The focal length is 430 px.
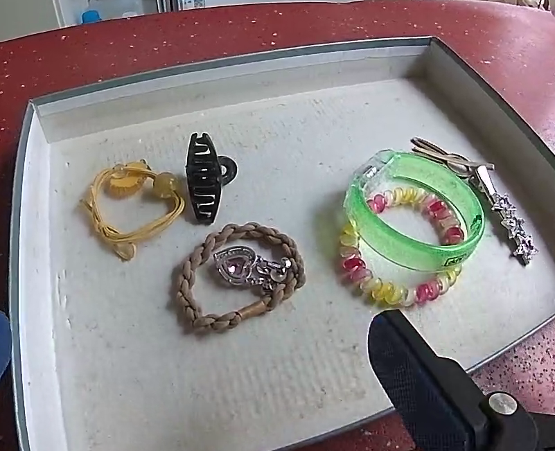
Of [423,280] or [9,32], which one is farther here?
[9,32]

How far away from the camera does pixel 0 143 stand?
0.241 meters

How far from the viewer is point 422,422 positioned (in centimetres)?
8.5

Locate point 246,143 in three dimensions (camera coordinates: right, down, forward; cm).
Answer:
(-1.8, -4.8, 24.6)

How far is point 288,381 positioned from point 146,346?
0.061 m

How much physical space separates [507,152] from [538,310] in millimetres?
108

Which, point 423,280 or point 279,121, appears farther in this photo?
point 279,121

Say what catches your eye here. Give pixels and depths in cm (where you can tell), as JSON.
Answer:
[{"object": "heart charm", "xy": [239, 277], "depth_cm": 18.9}, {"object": "yellow cord tie", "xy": [131, 210]}, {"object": "pink-and-yellow coil tie", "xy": [391, 269]}, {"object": "green bangle", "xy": [416, 210]}, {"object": "white-lined tray", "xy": [21, 269], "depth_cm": 15.7}]

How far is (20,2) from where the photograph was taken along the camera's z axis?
67.6 cm

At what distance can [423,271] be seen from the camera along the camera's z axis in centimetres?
19.4

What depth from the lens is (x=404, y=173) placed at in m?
0.228

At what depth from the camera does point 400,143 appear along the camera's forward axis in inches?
10.18

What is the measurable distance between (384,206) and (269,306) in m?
0.082

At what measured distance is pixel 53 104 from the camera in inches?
8.57

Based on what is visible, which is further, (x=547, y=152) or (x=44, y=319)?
(x=547, y=152)

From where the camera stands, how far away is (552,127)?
0.972ft

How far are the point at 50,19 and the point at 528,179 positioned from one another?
900mm

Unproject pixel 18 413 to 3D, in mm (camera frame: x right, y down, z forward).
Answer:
(-82, 66, 114)
